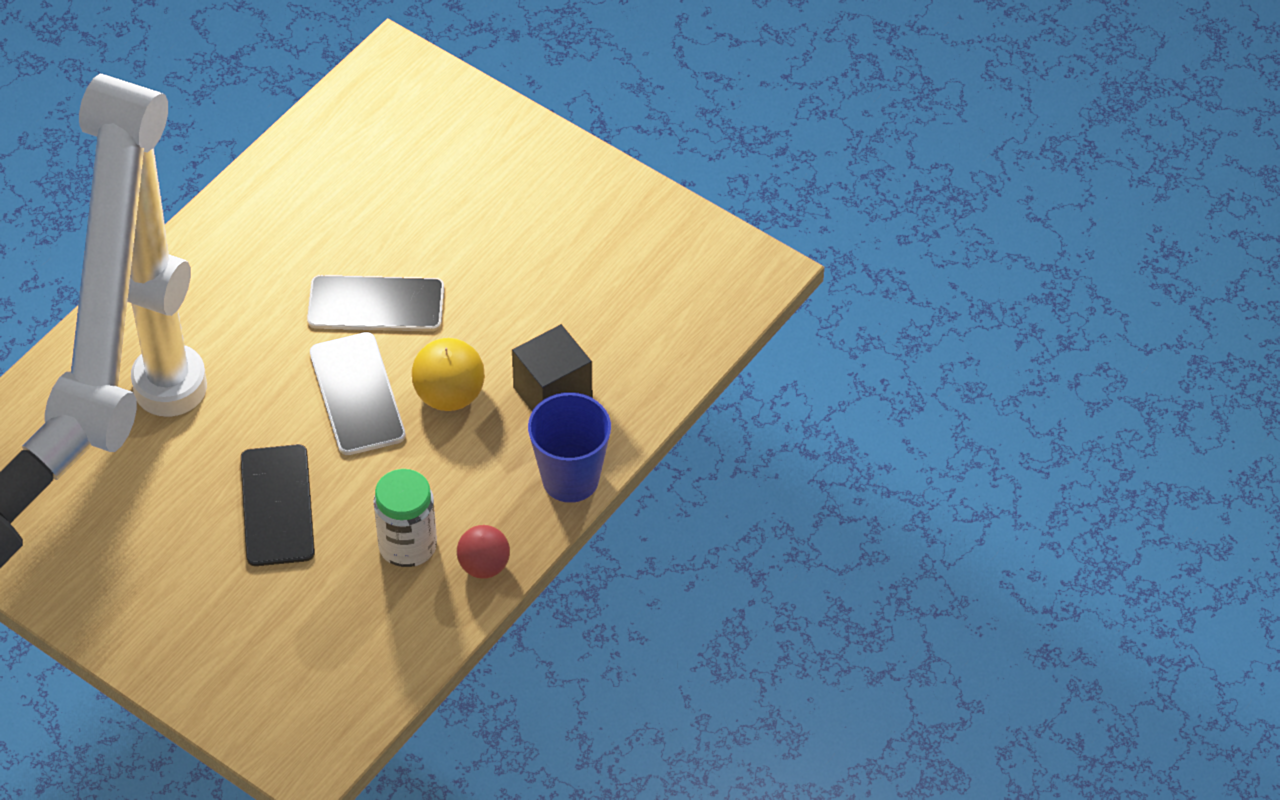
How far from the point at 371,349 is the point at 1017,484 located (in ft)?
4.470

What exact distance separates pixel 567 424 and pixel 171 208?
1.633 m

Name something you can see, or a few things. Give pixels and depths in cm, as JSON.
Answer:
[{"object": "ball", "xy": [483, 551], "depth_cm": 326.2}]

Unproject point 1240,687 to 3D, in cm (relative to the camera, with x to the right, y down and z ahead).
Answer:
(83.4, 39.9, 432.3)

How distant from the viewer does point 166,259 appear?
325.5 cm

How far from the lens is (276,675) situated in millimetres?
3232

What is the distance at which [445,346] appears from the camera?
3.394 metres

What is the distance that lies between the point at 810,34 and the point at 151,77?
1063 millimetres

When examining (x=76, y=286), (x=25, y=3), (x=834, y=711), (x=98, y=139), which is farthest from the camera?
(x=25, y=3)

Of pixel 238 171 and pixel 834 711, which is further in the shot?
pixel 834 711

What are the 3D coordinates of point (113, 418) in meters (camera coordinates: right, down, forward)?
(-0.504, 0.018, 2.978)

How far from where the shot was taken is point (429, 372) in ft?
11.095

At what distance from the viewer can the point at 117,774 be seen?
166.58 inches

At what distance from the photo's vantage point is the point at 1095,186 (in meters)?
4.859

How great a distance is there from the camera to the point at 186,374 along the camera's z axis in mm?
3415

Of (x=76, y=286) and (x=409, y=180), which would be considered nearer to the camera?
(x=409, y=180)

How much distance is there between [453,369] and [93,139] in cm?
170.3

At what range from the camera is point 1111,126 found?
4933 millimetres
